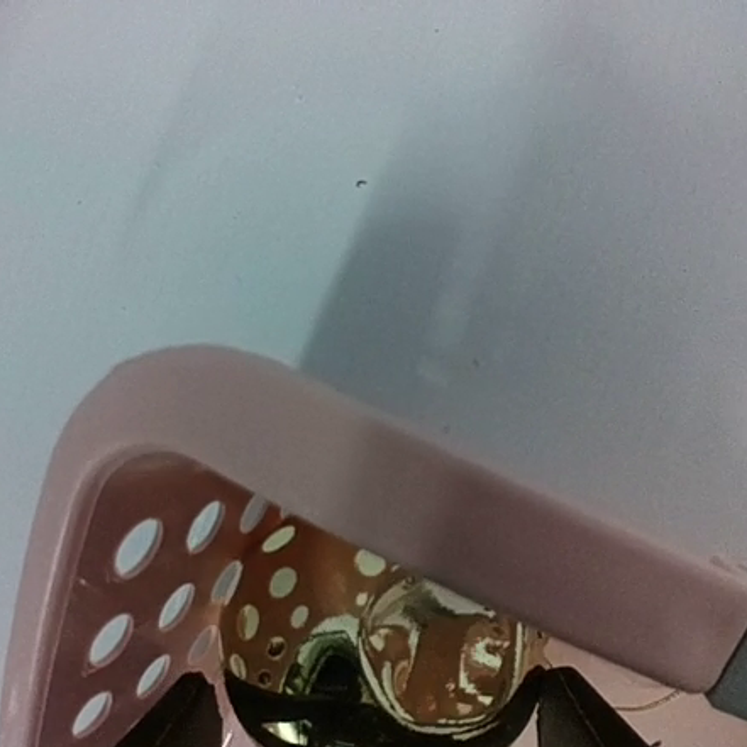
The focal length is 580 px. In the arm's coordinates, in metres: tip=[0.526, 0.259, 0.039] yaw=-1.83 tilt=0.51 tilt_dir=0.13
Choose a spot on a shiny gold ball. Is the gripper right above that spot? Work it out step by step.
Shiny gold ball: at (378, 720)
Spot straight below the gripper: (379, 704)
Error right in the picture ≈ 0.003 m
Error up in the picture ≈ 0.004 m
Picture right, in the arm's axes = (cos(yaw), sin(yaw)) = (cos(-1.83), sin(-1.83)) = (-0.256, -0.967)
Picture up, in the arm's axes = (-sin(yaw), cos(yaw)) = (0.967, -0.256)
Move = error right × picture right + error up × picture up = 0.003 × (-0.256, -0.967) + 0.004 × (0.967, -0.256) = (0.003, -0.004) m
Target = tip + move = (0.526, 0.259) + (0.003, -0.004) = (0.529, 0.255) m
Length of the move = √(0.003² + (-0.004)²) = 0.005 m
Lined up (within 0.02 m)? 0.005 < 0.02, so yes
